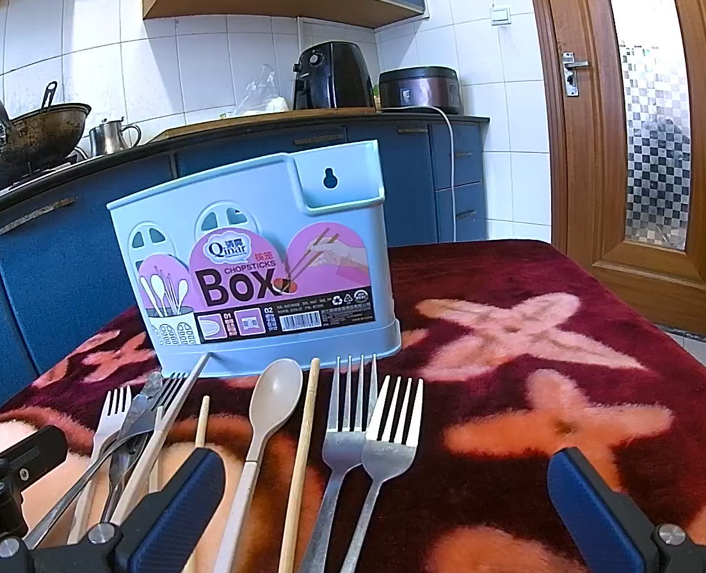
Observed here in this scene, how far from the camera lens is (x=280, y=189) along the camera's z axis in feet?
0.74

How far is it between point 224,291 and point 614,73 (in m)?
1.50

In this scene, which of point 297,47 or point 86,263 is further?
point 297,47

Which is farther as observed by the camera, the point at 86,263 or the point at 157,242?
the point at 86,263

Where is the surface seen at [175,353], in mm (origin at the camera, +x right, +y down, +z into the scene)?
(-134, 46, 270)

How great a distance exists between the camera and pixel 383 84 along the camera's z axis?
4.657ft

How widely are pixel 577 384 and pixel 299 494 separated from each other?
0.15 metres

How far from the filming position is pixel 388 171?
1122 mm

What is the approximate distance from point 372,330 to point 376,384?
0.227ft

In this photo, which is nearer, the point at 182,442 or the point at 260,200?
the point at 182,442

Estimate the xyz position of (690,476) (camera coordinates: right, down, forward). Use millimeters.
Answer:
(138, 73, 101)

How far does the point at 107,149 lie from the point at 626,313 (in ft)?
3.84

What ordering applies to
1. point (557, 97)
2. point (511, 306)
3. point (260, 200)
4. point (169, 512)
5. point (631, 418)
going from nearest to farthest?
point (169, 512) → point (631, 418) → point (260, 200) → point (511, 306) → point (557, 97)

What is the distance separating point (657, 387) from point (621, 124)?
137.9 cm

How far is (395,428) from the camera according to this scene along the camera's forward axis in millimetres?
173

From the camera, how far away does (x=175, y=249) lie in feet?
0.79

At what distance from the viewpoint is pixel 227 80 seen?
121.2cm

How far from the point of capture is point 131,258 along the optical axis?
0.819 ft

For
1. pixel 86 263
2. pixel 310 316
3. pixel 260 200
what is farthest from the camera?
pixel 86 263

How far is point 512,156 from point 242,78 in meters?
1.08

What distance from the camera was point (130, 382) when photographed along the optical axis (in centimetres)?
27.6

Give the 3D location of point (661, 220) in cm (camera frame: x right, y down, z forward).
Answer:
(111.0, -28.8, 109.8)

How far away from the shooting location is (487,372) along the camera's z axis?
0.21m
